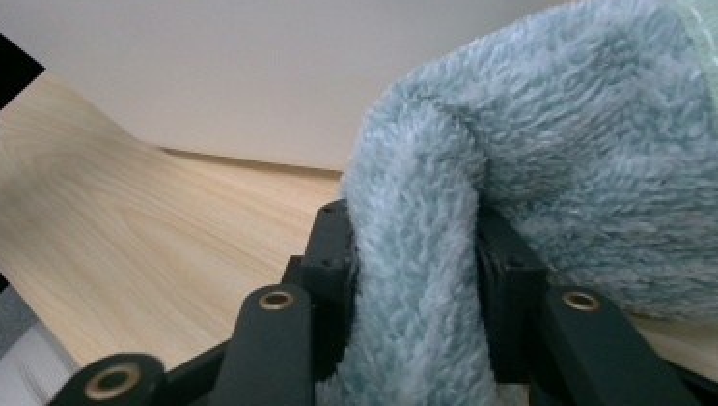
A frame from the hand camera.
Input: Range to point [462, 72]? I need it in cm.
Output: 7.9
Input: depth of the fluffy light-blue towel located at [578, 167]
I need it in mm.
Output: 79
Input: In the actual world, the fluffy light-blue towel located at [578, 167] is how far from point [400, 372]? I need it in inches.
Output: 2.0
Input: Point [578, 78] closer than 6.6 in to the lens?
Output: Yes.
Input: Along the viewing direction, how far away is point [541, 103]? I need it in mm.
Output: 74
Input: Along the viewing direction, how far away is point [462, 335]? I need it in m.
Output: 0.071
